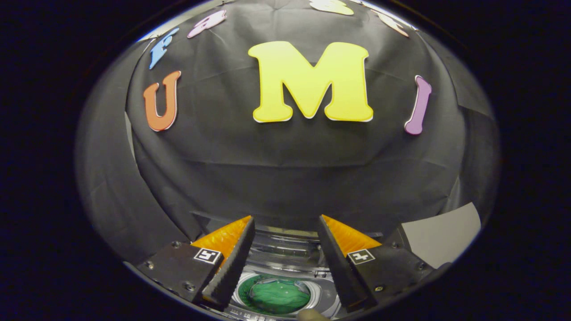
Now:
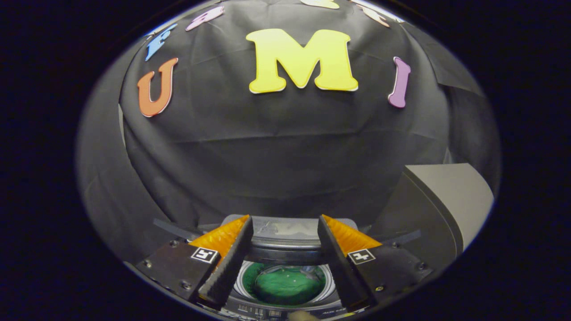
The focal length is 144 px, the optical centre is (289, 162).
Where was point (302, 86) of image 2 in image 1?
[310, 116]
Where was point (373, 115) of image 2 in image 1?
[385, 145]
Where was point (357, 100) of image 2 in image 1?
[370, 129]
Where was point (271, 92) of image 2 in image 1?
[276, 122]
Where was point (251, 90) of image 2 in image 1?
[255, 118]
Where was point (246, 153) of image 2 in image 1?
[252, 179]
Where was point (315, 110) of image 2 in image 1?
[324, 141]
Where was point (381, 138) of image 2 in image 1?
[391, 169]
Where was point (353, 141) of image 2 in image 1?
[361, 172]
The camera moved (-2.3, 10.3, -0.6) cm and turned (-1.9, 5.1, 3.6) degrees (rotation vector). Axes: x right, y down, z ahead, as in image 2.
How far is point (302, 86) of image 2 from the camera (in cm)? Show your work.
In image 1: (310, 116)
Lens distortion: too large to triangulate
Depth by eye ≈ 40.1 cm
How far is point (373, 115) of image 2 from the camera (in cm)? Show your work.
In image 1: (385, 145)
Lens distortion: too large to triangulate
Depth by eye ≈ 45.4 cm
